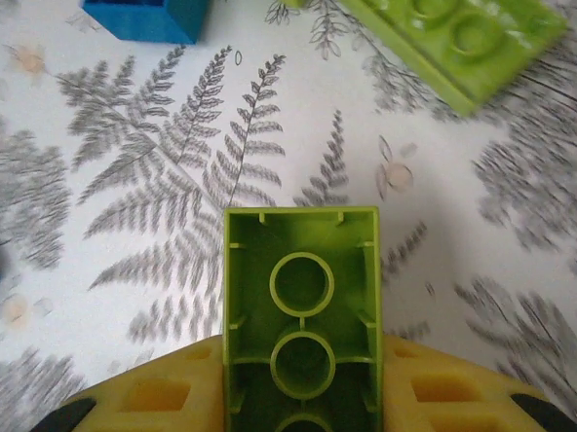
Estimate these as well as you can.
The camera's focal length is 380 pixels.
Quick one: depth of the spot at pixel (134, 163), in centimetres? 13.5
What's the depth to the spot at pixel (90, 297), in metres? 0.133
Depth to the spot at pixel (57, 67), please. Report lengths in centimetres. 15.0
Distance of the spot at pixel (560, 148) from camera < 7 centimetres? no
